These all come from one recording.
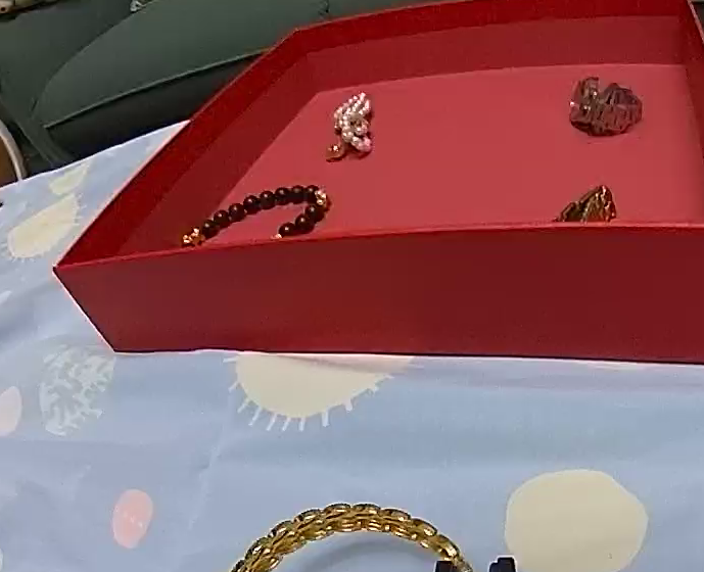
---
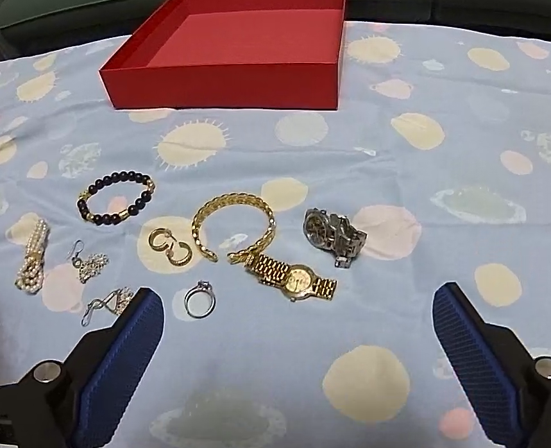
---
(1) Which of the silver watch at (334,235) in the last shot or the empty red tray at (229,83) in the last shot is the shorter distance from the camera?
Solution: The silver watch
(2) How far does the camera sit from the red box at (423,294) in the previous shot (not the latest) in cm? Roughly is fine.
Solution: Roughly 18 centimeters
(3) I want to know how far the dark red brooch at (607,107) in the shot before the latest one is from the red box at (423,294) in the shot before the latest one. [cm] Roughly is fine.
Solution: Roughly 16 centimeters
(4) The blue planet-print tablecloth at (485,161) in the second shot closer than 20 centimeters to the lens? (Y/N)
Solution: N
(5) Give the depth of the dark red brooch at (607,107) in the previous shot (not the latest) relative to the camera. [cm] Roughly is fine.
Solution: Roughly 27 centimeters
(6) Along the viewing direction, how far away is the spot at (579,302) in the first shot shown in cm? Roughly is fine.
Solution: Roughly 16 centimeters
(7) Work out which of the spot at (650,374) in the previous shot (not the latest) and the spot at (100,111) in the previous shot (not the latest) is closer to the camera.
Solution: The spot at (650,374) in the previous shot (not the latest)
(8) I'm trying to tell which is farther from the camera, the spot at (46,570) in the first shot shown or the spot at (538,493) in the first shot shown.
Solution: The spot at (46,570) in the first shot shown
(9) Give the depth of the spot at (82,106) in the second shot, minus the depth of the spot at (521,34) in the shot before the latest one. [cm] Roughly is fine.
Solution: 6 centimeters
